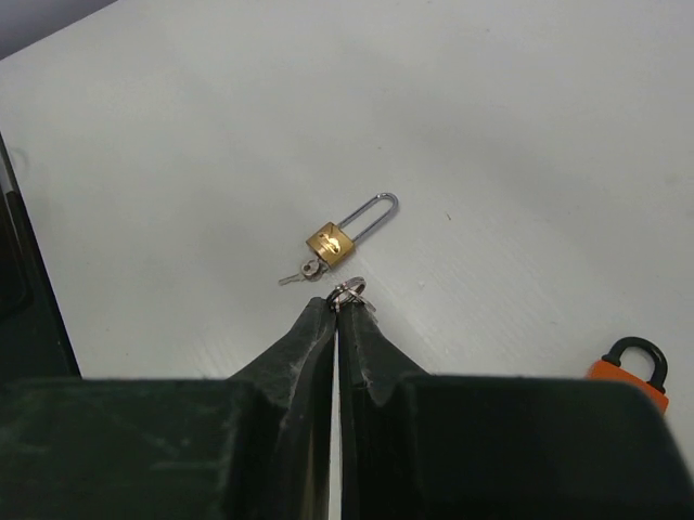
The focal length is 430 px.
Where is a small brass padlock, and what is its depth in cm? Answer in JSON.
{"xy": [331, 246], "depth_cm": 32.5}
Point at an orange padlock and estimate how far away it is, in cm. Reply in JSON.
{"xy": [605, 368], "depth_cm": 25.6}
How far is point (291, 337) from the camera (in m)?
0.103
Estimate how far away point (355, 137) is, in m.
0.383
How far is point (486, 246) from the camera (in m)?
0.319
